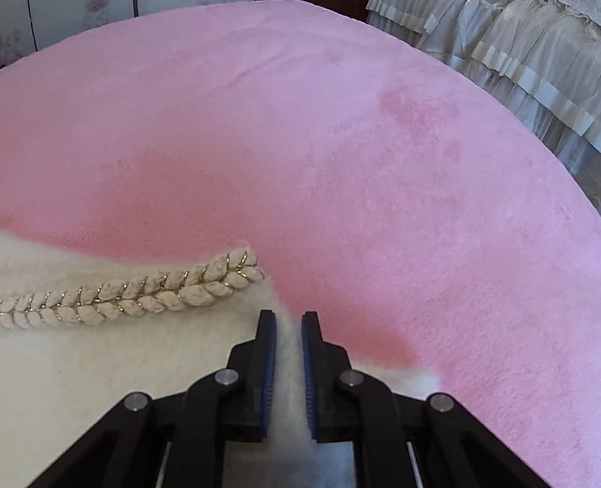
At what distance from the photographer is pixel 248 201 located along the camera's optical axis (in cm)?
15.8

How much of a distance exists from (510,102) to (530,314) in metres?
0.834

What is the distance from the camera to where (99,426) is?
1.95 inches

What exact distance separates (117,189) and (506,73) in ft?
3.129

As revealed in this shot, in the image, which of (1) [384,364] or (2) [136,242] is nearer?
(1) [384,364]

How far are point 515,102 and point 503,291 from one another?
2.712 ft

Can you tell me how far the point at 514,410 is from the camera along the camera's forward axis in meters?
0.093

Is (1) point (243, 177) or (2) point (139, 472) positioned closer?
(2) point (139, 472)

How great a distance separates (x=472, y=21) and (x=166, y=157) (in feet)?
3.543

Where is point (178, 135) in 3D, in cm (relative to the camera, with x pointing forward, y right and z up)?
(19.6, -9.0, 8.0)

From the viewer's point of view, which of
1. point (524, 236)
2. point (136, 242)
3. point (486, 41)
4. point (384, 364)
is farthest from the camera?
point (486, 41)

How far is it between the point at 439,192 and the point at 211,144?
15.6cm

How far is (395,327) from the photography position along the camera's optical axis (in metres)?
0.118

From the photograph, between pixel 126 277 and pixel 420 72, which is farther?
pixel 420 72

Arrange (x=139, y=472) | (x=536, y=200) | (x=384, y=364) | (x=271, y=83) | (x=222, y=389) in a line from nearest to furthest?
(x=139, y=472)
(x=222, y=389)
(x=384, y=364)
(x=536, y=200)
(x=271, y=83)

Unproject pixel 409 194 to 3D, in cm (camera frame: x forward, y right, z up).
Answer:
(17.4, 6.8, 3.1)

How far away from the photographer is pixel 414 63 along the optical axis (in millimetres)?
363

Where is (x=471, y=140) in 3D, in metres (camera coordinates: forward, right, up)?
(0.230, 0.159, 0.095)

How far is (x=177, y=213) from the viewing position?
0.148 meters

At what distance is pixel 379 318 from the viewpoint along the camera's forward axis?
121mm

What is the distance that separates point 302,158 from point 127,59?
40.1 cm

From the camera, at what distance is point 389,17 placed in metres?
1.056

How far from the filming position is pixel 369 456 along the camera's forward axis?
4.9cm
